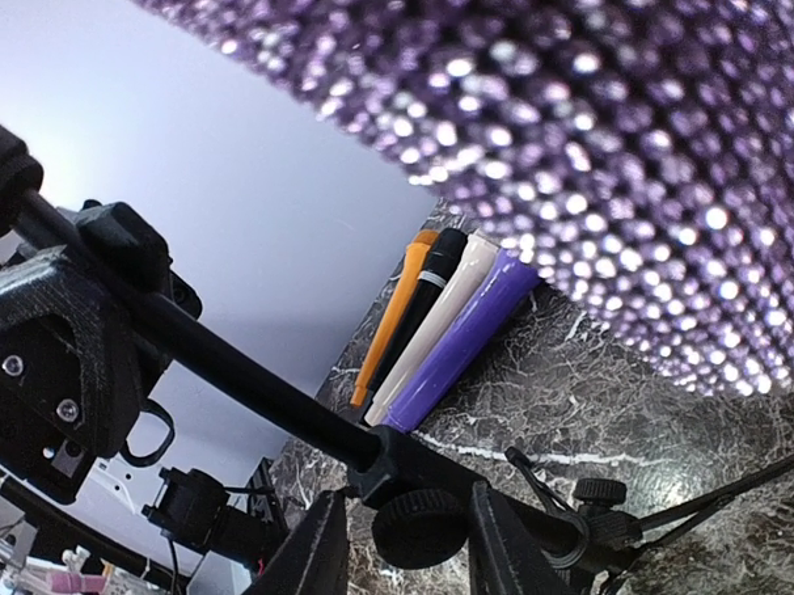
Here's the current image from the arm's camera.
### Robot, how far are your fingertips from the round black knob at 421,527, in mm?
6 millimetres

